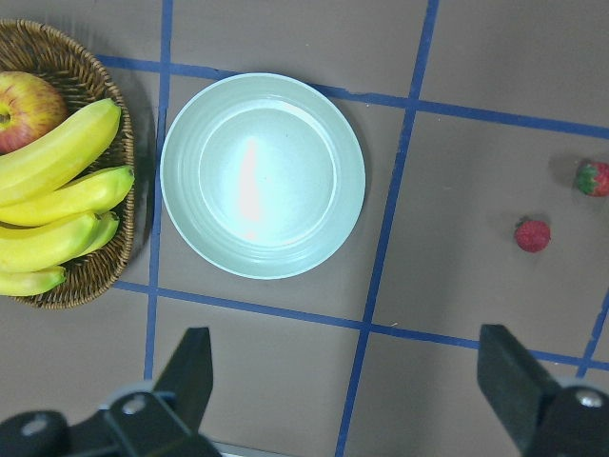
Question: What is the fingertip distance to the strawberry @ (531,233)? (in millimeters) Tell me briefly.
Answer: Looks like 328 mm.

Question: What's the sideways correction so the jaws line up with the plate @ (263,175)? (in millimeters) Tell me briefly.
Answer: Probably 67 mm to the left.

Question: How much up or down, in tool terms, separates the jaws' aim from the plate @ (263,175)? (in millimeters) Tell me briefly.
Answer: Shift 30 mm up to line up.

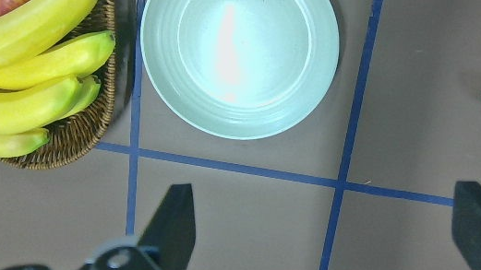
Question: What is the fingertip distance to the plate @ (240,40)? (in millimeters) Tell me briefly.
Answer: Looks like 303 mm.

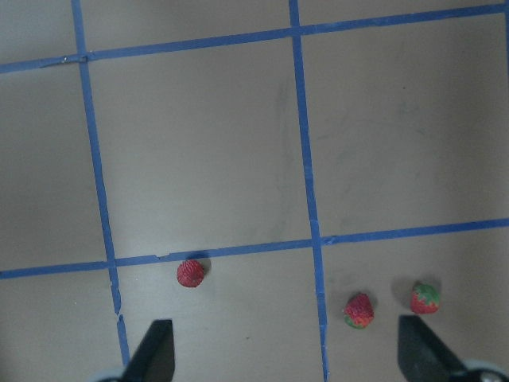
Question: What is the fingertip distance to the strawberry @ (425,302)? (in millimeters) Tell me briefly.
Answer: Looks like 314 mm.

